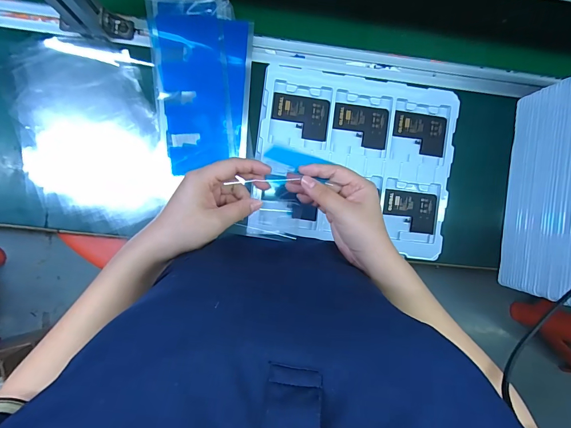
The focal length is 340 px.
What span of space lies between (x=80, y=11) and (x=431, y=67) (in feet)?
1.736

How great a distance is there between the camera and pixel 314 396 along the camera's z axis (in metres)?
0.162

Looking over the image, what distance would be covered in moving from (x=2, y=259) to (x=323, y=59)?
48.84 inches

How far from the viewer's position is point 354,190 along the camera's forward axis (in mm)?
367

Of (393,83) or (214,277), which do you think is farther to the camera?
(393,83)

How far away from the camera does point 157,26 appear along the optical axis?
48.5 cm

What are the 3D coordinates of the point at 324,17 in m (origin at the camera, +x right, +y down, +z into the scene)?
(0.074, -0.376, 0.646)

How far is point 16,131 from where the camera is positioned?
20.01 inches

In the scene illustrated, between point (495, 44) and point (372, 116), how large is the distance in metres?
0.261

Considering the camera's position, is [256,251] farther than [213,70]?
No

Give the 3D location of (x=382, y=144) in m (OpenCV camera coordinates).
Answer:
(0.159, -0.114, 0.551)

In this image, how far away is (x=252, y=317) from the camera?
199 millimetres

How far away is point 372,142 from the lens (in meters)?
0.550

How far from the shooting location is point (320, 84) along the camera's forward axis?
53.8 cm

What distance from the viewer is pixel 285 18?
64.8cm

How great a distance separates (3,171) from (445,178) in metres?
0.689

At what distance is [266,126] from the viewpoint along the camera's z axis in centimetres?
53.5

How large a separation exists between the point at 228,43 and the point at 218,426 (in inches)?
19.40

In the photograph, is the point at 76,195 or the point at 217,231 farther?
the point at 76,195

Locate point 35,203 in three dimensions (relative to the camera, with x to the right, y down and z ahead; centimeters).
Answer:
(-37.9, -1.5, 51.5)

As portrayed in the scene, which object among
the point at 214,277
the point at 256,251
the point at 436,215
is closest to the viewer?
the point at 214,277

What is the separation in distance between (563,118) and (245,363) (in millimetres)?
561

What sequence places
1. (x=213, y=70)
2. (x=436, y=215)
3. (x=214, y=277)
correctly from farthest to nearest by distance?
(x=436, y=215)
(x=213, y=70)
(x=214, y=277)
